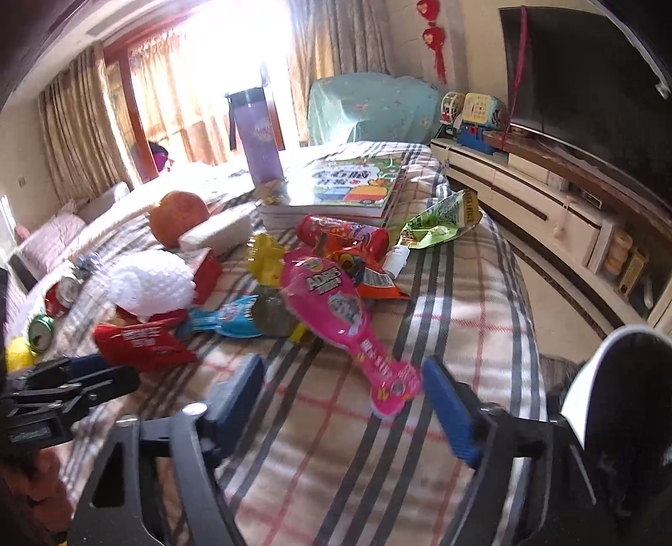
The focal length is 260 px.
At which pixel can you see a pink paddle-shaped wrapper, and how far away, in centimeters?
(336,311), 13.1 centimeters

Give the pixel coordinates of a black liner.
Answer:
[622,399]

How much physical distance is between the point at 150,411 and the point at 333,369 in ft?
0.469

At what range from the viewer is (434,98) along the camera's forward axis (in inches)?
49.00

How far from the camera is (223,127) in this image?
2.775 metres

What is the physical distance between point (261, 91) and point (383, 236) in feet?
1.187

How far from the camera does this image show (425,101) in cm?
126.9

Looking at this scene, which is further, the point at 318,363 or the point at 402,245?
the point at 402,245

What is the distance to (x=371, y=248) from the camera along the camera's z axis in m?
0.216

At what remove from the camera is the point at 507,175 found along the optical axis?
36.06 inches

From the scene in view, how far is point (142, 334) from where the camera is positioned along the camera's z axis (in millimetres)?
138

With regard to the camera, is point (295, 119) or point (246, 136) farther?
point (295, 119)

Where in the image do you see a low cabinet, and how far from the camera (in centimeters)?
(546, 219), 78.1 centimeters

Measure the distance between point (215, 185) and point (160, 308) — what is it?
0.450m

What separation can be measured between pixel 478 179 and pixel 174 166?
3.516 metres

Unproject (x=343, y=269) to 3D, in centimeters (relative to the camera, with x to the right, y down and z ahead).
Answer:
(0.1, -1.1, 15.2)

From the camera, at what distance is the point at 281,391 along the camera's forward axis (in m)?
0.146

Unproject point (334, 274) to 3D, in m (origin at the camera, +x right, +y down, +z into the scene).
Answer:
(-0.003, -0.008, 0.142)

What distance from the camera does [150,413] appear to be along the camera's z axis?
13.6 centimetres

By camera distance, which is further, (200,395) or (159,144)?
(159,144)
